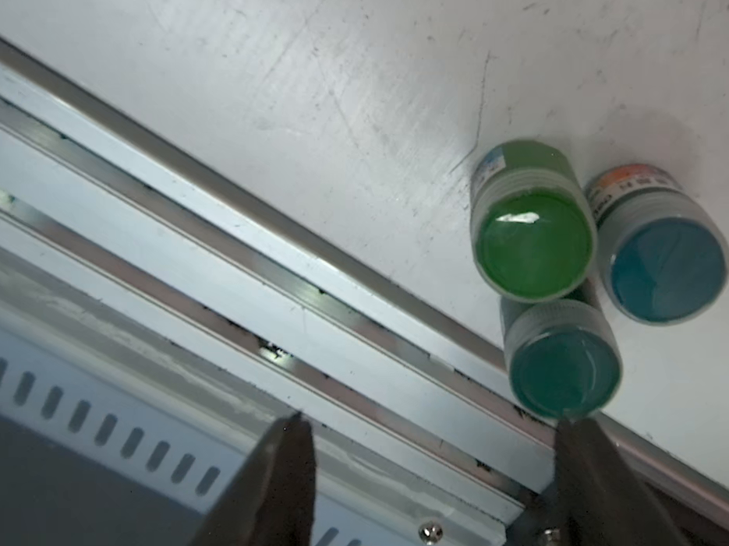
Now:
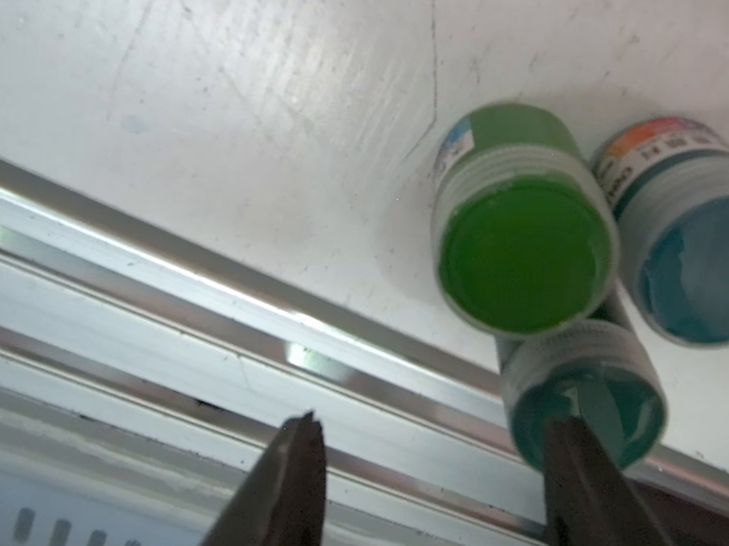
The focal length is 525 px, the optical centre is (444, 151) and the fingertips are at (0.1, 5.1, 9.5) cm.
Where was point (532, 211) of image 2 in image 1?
[542, 213]
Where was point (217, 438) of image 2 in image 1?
[273, 375]
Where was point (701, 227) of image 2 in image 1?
[651, 237]
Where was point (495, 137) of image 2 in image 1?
[520, 162]
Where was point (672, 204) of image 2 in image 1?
[635, 219]
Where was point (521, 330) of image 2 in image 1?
[525, 295]
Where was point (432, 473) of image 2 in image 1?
[436, 426]
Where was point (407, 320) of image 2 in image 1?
[435, 295]
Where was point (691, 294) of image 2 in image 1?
[642, 284]
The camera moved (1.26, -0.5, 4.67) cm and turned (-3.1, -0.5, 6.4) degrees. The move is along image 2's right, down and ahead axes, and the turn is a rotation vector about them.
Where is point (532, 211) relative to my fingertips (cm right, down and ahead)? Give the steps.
Same point in image 1: (542, 213)
Lens distortion: small
Corrected for the turn = (542, 213) rotated by (3.1, 0.5, -6.4) degrees = (551, 173)
Parallax in y = 173 − 211 = -38 px
Pixels from centre = 173 − 151 = 22 px
Depth = (focal length × move down − pixels from centre × move ahead) / parallax = (525 × (-0.5) − 22 × 4.67) / (-38) = (-262.5 − 102.74) / (-38) = -365.24 / (-38) = 9.6 cm
Right of the camera = (x − centre x) × depth / focal length = (532 − 444) × 9.6 / 525 = 1.6 cm
Down from the camera = (y − centre y) × depth / focal length = (211 − 151) × 9.6 / 525 = 1.1 cm
Offset = (right, down, depth) − fingertips = (1.6, 1.1, 9.6) − (0.1, 5.1, 9.5) = (1.5, -4.0, 0.1) cm
Between the fingers? no
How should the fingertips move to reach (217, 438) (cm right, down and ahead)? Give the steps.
Same point in image 1: (273, 375)
Lens distortion: small
Corrected for the turn = (273, 375) rotated by (3.1, 0.5, -6.4) degrees = (306, 358)
Parallax in x = 306 − 217 = 89 px
Pixels from centre = 306 − 444 = -138 px
Depth = (focal length × move right − pixels from centre × move ahead) / parallax = (525 × 1.26 − (-138) × 4.67) / 89 = (661.5 − (-644.46)) / 89 = 1305.96 / 89 = 14.7 cm
Right of the camera ≈ -6.3 cm
Down from the camera ≈ 7.5 cm
Offset = (right, down, depth) − fingertips = (-6.3, 7.5, 14.7) − (0.1, 5.1, 9.5) = (-6.4, 2.4, 5.2) cm
Between the fingers? no
